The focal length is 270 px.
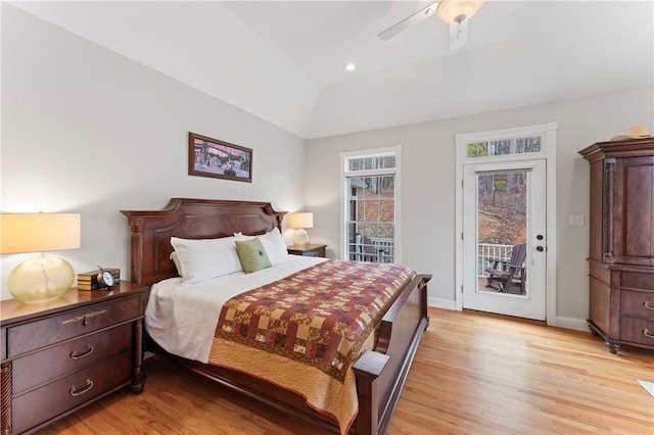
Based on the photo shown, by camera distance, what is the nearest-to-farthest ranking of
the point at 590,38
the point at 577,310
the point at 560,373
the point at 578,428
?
1. the point at 578,428
2. the point at 560,373
3. the point at 590,38
4. the point at 577,310

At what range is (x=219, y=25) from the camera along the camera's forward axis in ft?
8.52

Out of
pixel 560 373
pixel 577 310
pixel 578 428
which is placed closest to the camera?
pixel 578 428

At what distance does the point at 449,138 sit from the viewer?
387cm

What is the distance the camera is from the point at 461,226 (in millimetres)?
3789

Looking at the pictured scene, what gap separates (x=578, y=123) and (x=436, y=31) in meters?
2.06

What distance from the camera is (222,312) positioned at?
1.88 meters

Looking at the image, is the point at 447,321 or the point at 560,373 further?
the point at 447,321

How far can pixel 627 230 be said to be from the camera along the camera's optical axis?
266 centimetres

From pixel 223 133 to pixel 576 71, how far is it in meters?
4.08

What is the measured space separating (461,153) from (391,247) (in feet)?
5.59

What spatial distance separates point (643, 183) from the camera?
2.60 meters

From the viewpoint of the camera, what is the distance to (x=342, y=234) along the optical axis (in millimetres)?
4668

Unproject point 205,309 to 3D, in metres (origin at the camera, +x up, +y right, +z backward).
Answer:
(-0.67, -0.87, -1.97)

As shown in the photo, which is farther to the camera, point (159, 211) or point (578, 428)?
point (159, 211)

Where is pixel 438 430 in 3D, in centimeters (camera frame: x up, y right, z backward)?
(-133, 70, -170)

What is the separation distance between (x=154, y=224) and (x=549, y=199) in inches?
173

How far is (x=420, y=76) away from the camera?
11.4 feet

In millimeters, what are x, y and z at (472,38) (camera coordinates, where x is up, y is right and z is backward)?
(1902, 1544, -2896)

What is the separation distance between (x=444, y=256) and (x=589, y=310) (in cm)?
164

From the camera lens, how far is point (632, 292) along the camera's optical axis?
8.57ft

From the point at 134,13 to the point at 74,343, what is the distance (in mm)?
2490

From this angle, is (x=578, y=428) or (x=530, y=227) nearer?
(x=578, y=428)
